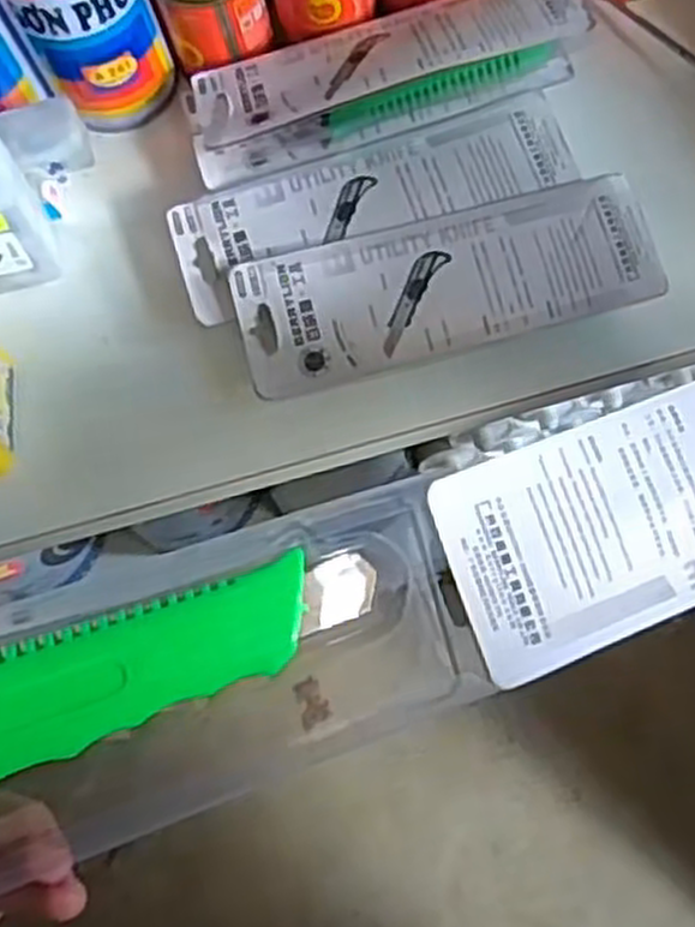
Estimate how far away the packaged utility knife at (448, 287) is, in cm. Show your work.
Opposite edges: (240, 337), (649, 231)
Real span across the line of sight ≈ 19.9 cm
Apparent span = √((649 - 240)² + (337 - 231)²) = 423 px
Focal length ≈ 950 px
Depth = focal length · real span / apparent span = 950 · 19.9 / 423 = 44.7 cm
